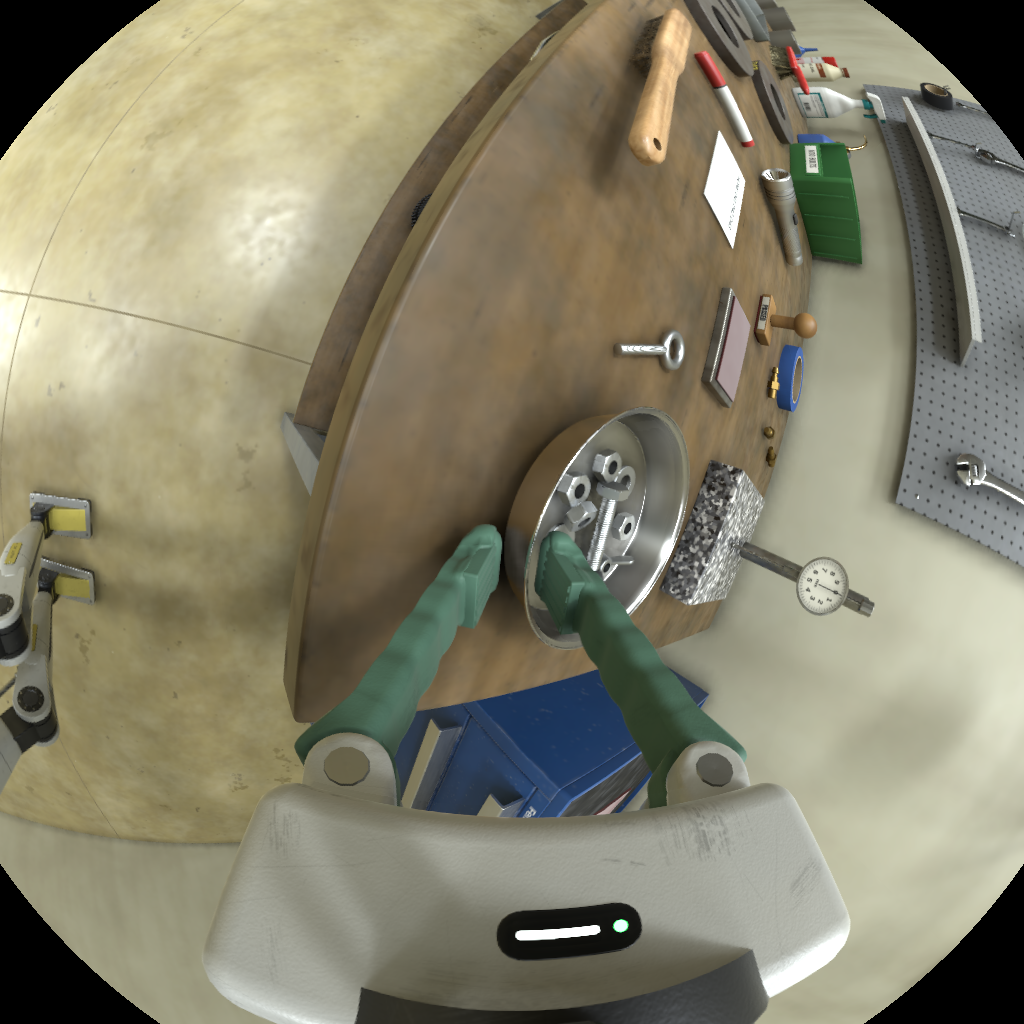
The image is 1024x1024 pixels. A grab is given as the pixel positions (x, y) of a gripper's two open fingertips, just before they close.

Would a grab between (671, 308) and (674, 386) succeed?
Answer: Yes

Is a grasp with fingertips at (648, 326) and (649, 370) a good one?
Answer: Yes

